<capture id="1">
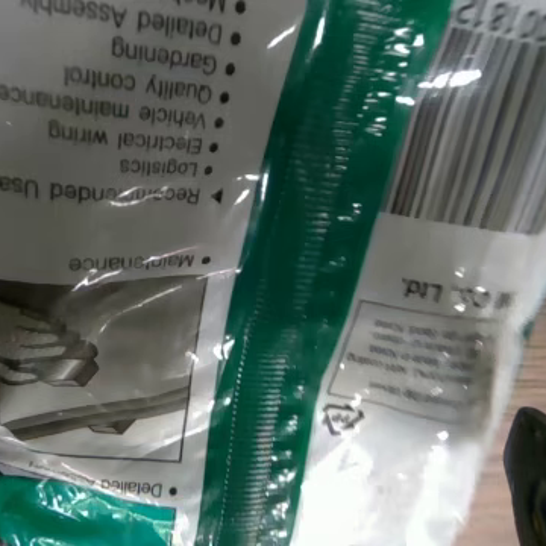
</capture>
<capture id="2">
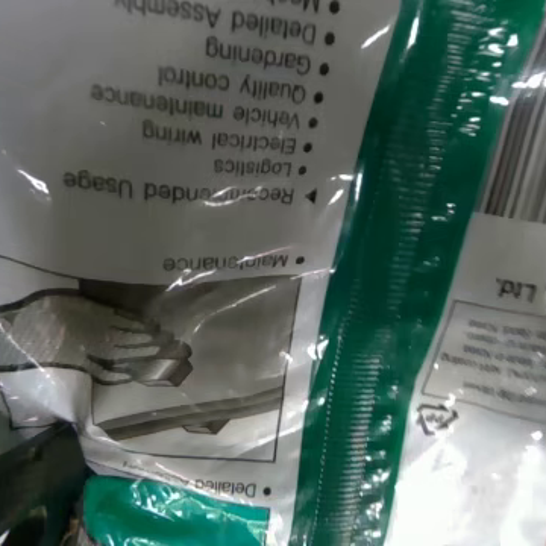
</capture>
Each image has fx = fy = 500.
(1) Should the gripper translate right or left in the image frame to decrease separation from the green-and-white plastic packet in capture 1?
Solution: left
